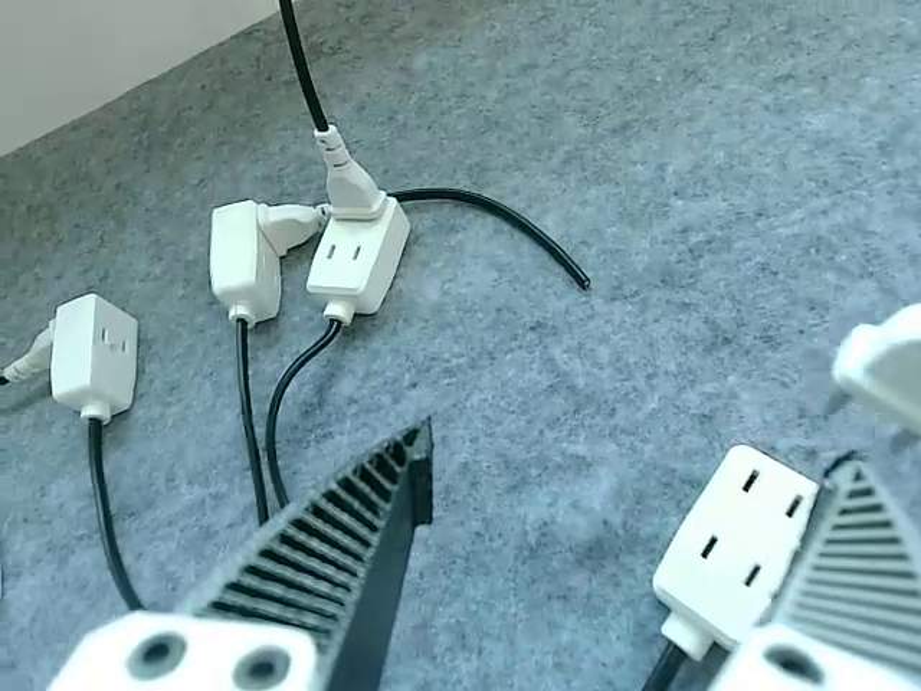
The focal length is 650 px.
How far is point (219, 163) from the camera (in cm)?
34.9
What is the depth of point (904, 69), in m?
0.250
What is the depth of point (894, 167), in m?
0.232
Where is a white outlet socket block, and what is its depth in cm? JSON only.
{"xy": [353, 269], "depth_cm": 25.8}
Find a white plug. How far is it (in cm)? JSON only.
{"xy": [721, 572], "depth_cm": 17.0}
